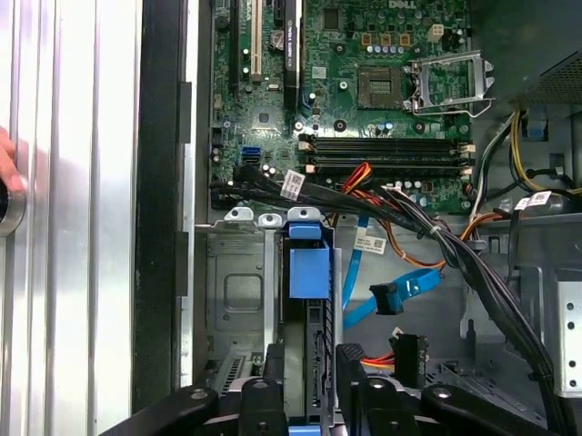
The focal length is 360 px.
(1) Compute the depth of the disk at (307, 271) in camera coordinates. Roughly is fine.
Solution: approx. 0.19 metres
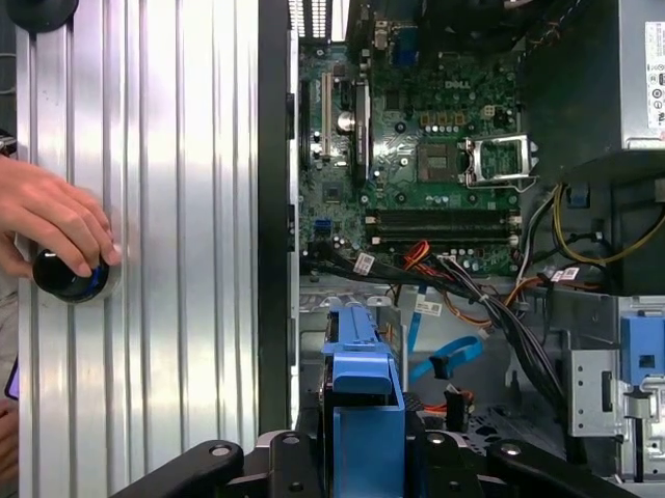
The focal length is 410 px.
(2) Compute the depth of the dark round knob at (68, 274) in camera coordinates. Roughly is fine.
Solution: approx. 0.39 metres
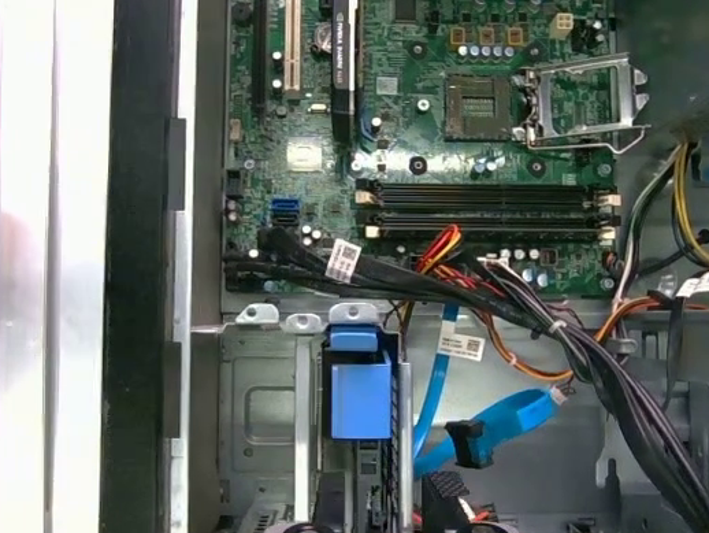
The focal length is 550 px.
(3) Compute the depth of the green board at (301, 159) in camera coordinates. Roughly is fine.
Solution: approx. 0.34 metres
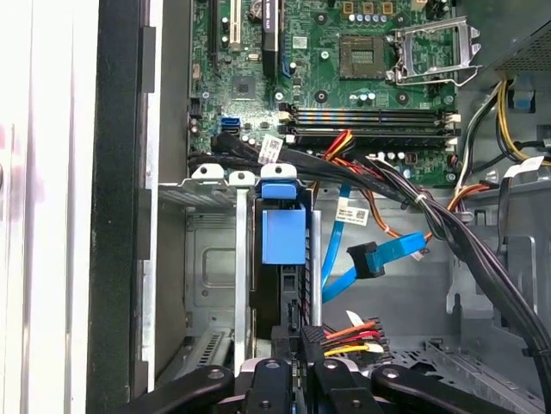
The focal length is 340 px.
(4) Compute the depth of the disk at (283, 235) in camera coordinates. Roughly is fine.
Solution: approx. 0.17 metres
